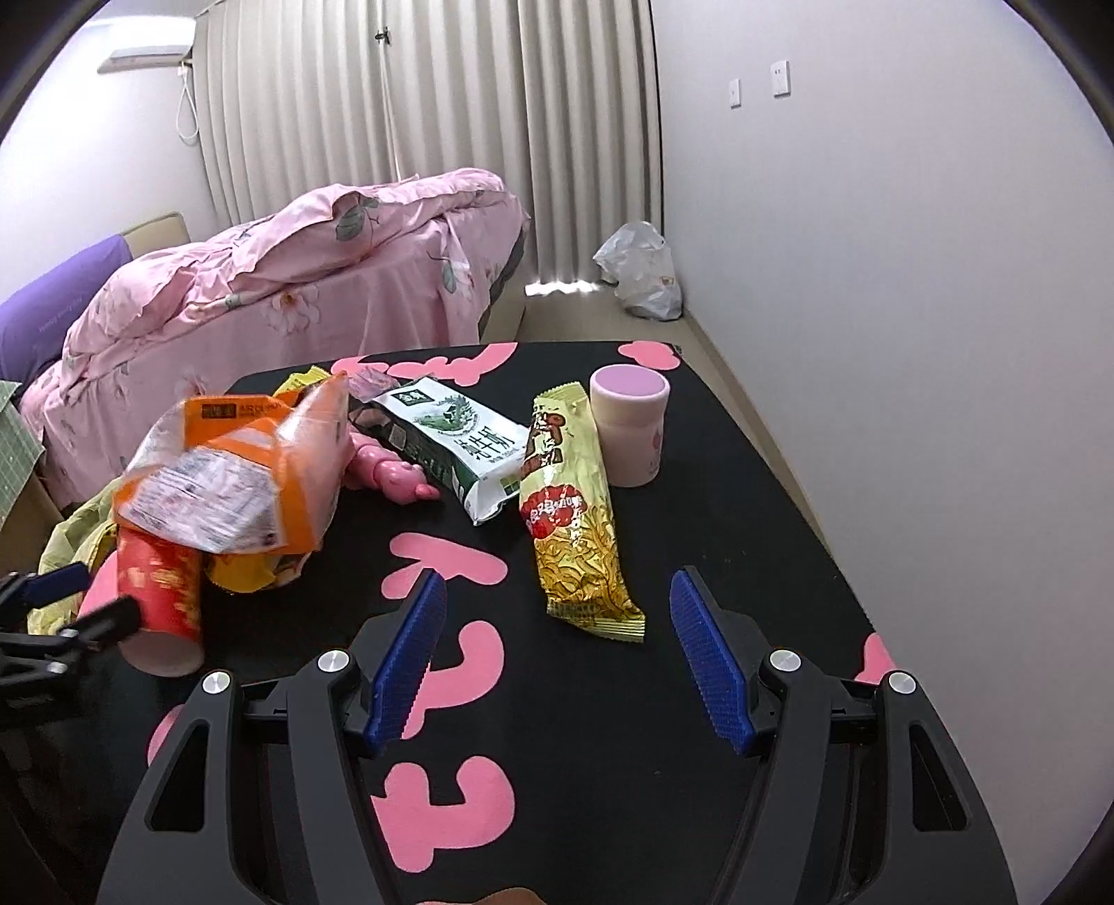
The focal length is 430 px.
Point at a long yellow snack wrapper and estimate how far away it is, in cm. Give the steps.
Location: (571, 501)
Edges: (528, 531), (613, 510)
Span in pixels = √((613 − 528)² + (531 − 510)²) = 88 px
Actual span ≈ 4.4 cm
Depth = focal length × actual span ÷ span in pixels = 430 × 4.4 ÷ 88 = 21.5 cm
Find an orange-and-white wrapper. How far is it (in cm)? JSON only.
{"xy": [237, 473], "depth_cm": 18.3}
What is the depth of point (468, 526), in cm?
25.1
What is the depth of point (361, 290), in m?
0.509
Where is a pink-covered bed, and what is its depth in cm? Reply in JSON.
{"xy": [292, 292], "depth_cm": 50.0}
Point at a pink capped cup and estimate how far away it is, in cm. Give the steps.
Location: (630, 425)
Edges: (630, 365), (630, 488)
Span in pixels = 488 − 365 = 123 px
Actual span ≈ 8.0 cm
Depth = focal length × actual span ÷ span in pixels = 430 × 8.0 ÷ 123 = 28.0 cm
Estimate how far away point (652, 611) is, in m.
0.204
